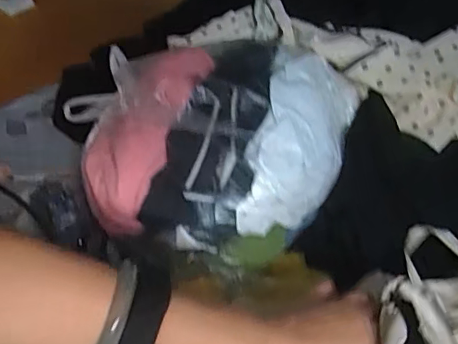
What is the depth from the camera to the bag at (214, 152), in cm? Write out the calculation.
Edge pixels: (64, 106), (359, 106)
Physical size across the view ≈ 33.1 cm
Size in pixels = 359 - 64 = 295 px
Focal length ≈ 530 px
Depth = focal length · physical size / size in pixels = 530 · 33.1 / 295 = 59.5 cm
